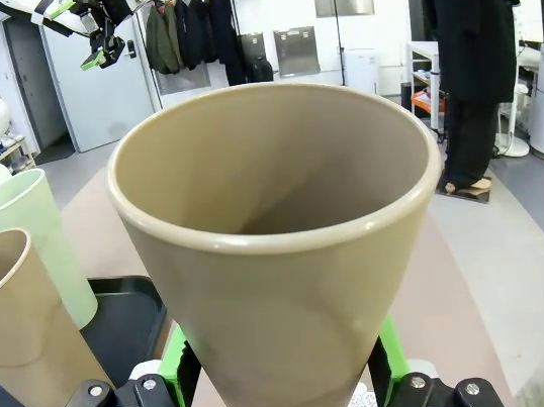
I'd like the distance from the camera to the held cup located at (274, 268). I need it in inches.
It's 2.4 in away.

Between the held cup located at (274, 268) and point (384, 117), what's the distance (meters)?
I'd say 0.063 m.

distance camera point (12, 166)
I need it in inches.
About 107.1 in from the camera.

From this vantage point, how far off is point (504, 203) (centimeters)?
The depth is 180.8 cm.

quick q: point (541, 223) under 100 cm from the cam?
No.

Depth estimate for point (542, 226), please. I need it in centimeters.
It's roughly 157.4 cm from the lens.

